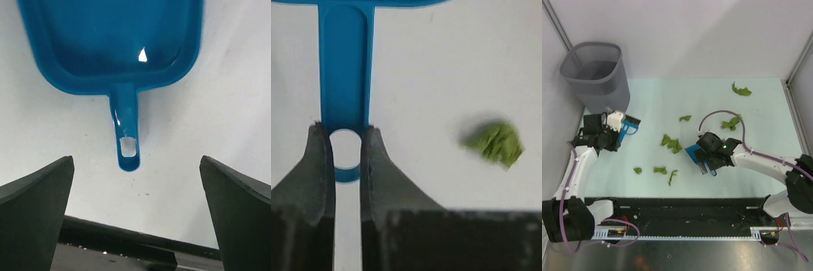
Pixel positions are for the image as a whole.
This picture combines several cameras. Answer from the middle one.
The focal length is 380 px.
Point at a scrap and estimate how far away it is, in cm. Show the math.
Pixel: (495, 142)
Edge pixels: (476, 127), (519, 156)
Span in pixels = √((519 − 476)² + (156 − 127)²) = 52 px
Real span ≈ 3.4 cm
Depth = focal length × real span ÷ span in pixels = 380 × 3.4 ÷ 52 = 24.8 cm
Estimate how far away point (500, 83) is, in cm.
25.5
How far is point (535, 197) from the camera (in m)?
0.270
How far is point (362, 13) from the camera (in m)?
0.121
